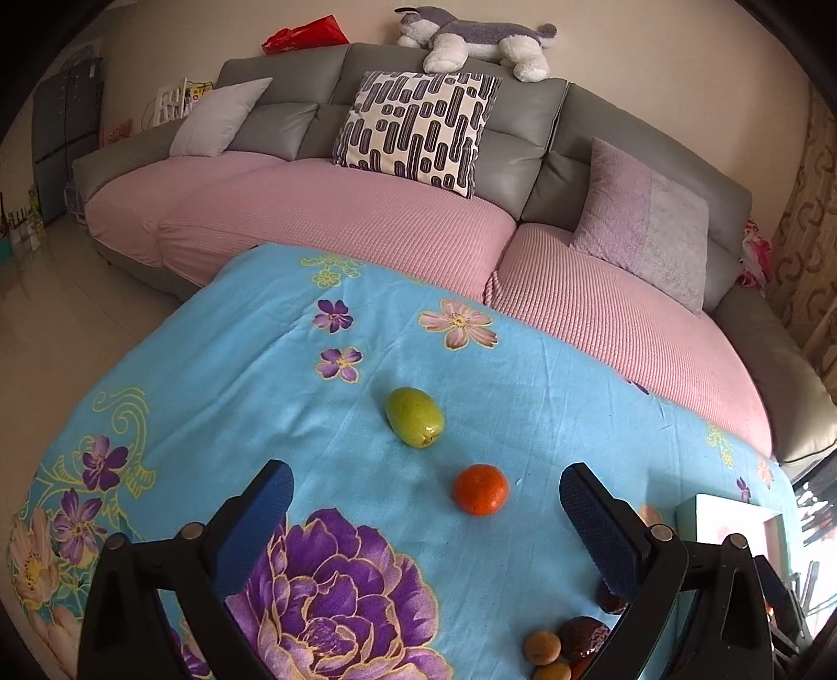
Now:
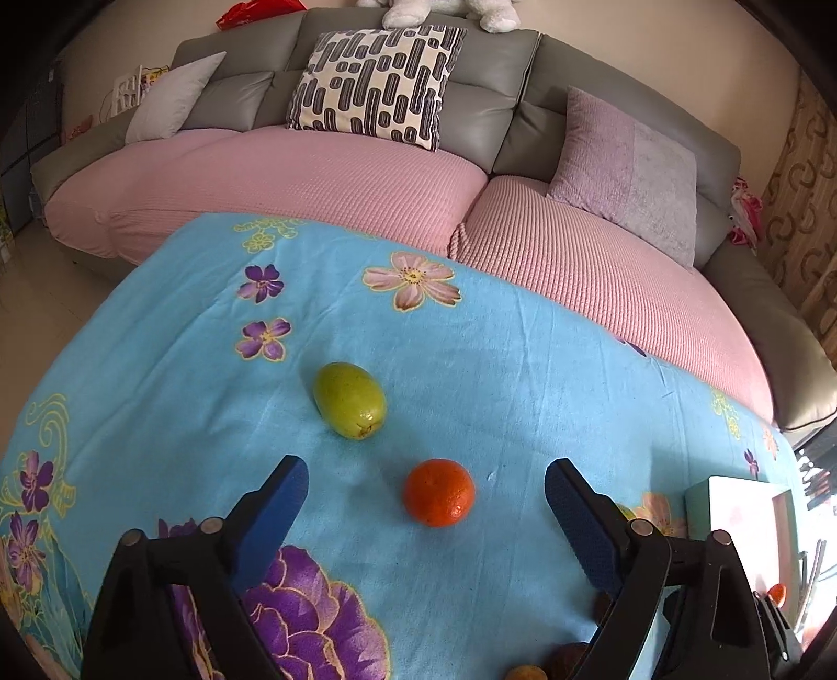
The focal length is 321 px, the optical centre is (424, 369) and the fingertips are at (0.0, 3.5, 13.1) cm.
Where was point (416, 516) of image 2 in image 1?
[464, 505]
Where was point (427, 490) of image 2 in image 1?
[475, 486]
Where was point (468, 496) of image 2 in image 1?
[504, 493]
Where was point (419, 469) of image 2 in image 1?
[469, 470]
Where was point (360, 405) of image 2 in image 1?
[426, 420]
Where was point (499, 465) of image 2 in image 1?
[525, 474]
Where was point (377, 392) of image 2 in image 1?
[438, 412]
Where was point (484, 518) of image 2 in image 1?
[512, 513]
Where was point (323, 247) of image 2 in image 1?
[384, 289]
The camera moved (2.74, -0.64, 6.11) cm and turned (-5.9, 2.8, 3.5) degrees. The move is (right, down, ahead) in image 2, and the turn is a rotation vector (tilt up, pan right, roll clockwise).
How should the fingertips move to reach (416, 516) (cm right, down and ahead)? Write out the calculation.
In image 1: (464, 505)
Lens distortion: small
Corrected for the turn = (464, 505) rotated by (5.9, -2.8, -3.5) degrees = (454, 465)
Shift in y = 465 − 516 = -51 px
Pixels from centre = 465 − 369 = 96 px
Depth = (focal length × move down − pixels from centre × move ahead) ÷ shift = (321 × (-0.64) − 96 × 6.11) ÷ (-51) = (-205.44 − 586.56) ÷ (-51) = -792 ÷ (-51) = 15.5 cm
Right of the camera ≈ -0.4 cm
Down from the camera ≈ 7.6 cm
Offset = (right, down, depth) − fingertips = (-0.4, 7.6, 15.5) − (0.0, 3.5, 13.1) = (-0.4, 4.1, 2.4) cm
Would the fingertips close on that exact spot? no
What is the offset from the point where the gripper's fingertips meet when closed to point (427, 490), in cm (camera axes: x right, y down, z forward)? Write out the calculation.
In image 1: (475, 486)
Lens distortion: small
Corrected for the turn = (475, 486) rotated by (5.9, -2.8, -3.5) degrees = (463, 446)
Shift in y = 446 − 490 = -44 px
Pixels from centre = 446 − 369 = 77 px
Depth = (focal length × move down − pixels from centre × move ahead) ÷ shift = (321 × (-0.64) − 77 × 6.11) ÷ (-44) = (-205.44 − 470.47) ÷ (-44) = -675.91 ÷ (-44) = 15.4 cm
Right of the camera ≈ 0.2 cm
Down from the camera ≈ 6.1 cm
Offset = (right, down, depth) − fingertips = (0.2, 6.1, 15.4) − (0.0, 3.5, 13.1) = (0.2, 2.6, 2.3) cm
Would the fingertips close on that exact spot? no
